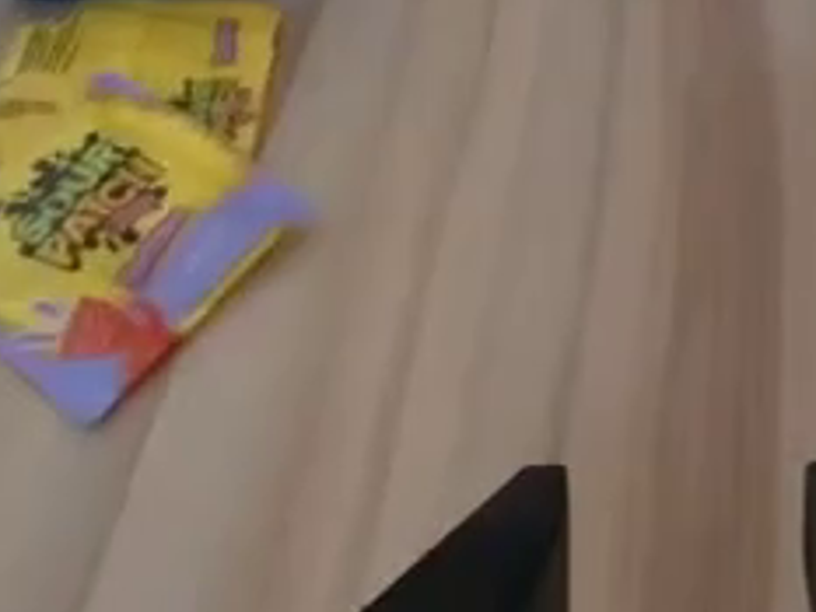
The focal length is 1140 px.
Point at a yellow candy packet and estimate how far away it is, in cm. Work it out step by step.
Position in the image: (120, 222)
Edges: (5, 356), (198, 130)
Size in pixels = sqrt((198 - 5)**2 + (356 - 130)**2) = 297 px
Physical size ~ 7.6 cm
Depth = focal length * physical size / size in pixels = 1140 * 7.6 / 297 = 29.2 cm
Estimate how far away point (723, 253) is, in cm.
29.3
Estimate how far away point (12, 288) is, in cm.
28.0
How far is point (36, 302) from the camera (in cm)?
27.7
